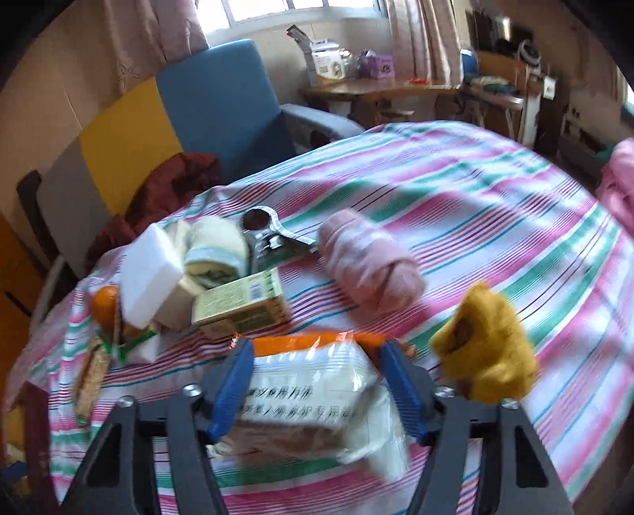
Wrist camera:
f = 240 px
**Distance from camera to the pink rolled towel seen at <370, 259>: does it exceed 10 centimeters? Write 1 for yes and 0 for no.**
1

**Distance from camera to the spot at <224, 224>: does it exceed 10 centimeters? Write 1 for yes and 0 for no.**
1

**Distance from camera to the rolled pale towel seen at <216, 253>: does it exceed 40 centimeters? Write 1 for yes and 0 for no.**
0

